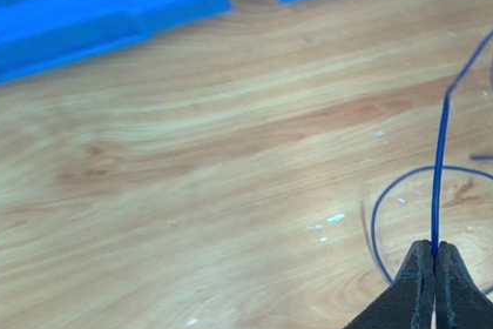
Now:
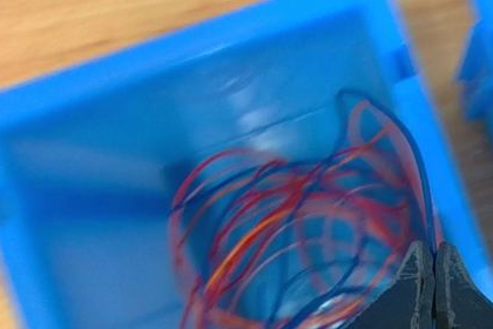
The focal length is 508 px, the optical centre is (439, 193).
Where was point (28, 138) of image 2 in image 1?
out of view
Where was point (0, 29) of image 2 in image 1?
out of view
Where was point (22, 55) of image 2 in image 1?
out of view
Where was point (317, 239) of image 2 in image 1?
out of view
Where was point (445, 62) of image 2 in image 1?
out of view
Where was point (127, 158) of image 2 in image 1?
out of view
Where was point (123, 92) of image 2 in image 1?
out of view
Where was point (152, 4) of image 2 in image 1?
out of view
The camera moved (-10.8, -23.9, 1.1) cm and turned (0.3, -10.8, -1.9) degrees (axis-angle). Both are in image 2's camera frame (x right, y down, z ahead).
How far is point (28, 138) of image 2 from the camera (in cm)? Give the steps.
In image 1: out of view, so can't triangulate
Estimated depth ~ 17.6 cm
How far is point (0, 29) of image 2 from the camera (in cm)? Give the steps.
In image 1: out of view, so can't triangulate
Estimated depth ~ 27.4 cm
